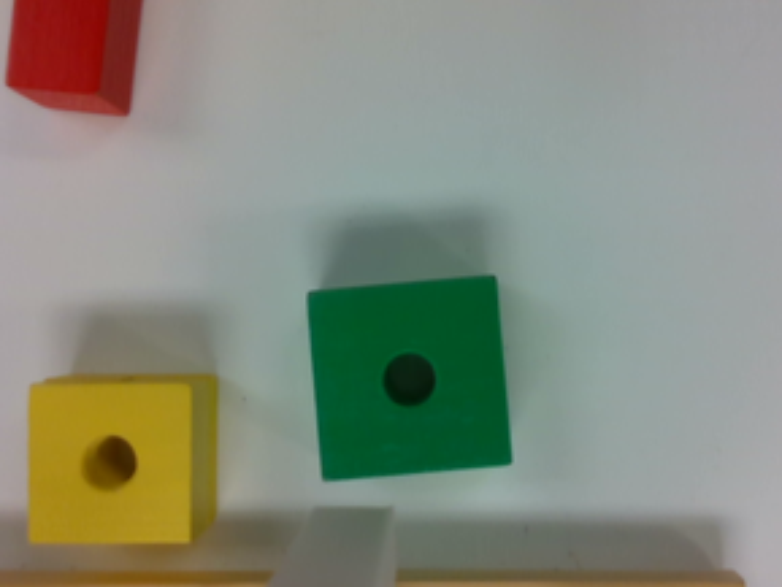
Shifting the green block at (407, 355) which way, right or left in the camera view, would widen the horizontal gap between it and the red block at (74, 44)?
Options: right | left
right
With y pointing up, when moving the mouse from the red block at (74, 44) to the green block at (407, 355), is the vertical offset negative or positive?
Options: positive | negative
negative
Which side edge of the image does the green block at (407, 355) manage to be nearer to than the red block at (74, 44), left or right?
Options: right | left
right
